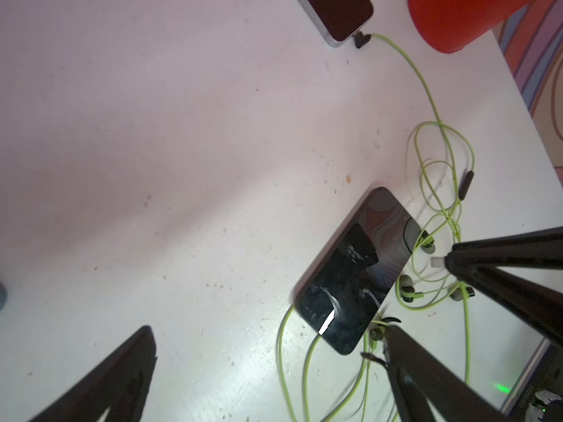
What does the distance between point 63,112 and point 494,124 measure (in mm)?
468

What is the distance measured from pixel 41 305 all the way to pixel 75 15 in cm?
19.6

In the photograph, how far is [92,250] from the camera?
0.161 m

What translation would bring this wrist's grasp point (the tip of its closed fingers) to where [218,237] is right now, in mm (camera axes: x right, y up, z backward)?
(-48, 28, -98)

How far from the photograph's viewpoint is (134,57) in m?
0.178

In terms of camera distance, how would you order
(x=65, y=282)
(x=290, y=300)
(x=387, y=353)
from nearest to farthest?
1. (x=387, y=353)
2. (x=65, y=282)
3. (x=290, y=300)

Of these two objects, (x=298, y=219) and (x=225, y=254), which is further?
(x=298, y=219)

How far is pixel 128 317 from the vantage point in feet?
0.549

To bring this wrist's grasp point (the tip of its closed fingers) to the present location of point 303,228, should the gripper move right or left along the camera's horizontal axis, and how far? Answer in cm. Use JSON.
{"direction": "right", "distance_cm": 2.5}

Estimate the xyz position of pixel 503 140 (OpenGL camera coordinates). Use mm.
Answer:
(295, 88, -329)

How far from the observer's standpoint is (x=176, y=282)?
180mm

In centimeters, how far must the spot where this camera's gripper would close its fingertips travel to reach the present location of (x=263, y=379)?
13.5

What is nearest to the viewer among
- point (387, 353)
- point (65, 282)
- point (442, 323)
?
point (387, 353)

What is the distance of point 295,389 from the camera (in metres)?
0.210

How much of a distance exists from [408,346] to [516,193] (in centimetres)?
37.1

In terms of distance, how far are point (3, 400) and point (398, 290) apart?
0.321 meters

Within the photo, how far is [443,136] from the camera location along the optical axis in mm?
292

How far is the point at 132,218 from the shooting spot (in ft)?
0.561

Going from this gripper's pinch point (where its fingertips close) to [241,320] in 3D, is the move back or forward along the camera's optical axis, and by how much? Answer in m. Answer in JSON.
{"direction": "forward", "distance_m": 0.101}

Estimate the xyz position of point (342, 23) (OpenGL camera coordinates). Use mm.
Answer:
(61, 179, -241)

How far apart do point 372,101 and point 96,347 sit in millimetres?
319

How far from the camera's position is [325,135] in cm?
23.5

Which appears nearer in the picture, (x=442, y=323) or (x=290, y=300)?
(x=290, y=300)

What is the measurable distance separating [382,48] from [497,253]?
22.5 cm

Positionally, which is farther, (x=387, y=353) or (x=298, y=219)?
(x=298, y=219)

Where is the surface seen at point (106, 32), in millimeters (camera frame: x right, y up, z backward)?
(-135, 128, -172)

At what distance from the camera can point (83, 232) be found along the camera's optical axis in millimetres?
159
